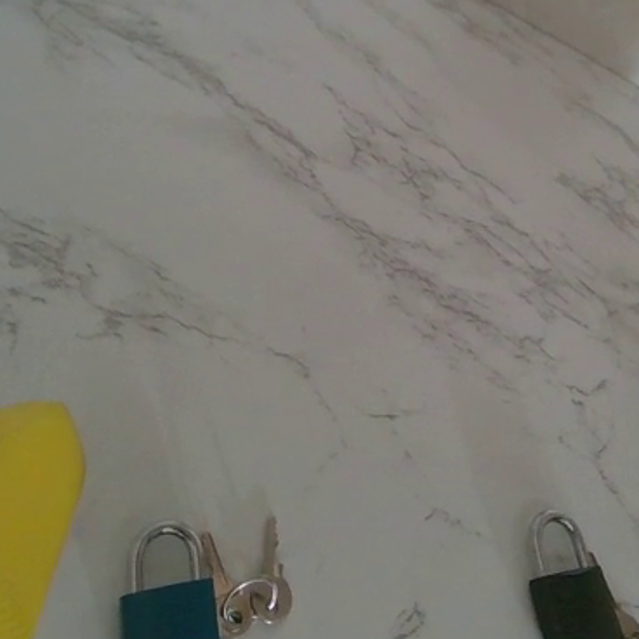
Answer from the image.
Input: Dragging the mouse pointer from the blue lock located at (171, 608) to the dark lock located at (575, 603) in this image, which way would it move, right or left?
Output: right
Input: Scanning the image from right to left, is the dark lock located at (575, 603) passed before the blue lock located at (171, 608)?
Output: yes
